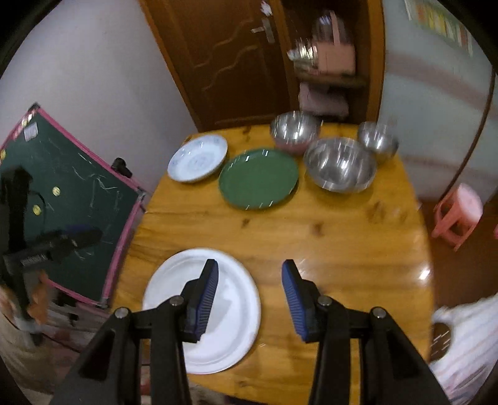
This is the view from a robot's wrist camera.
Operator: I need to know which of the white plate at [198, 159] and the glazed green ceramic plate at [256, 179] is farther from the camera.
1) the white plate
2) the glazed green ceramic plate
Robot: 1) the white plate
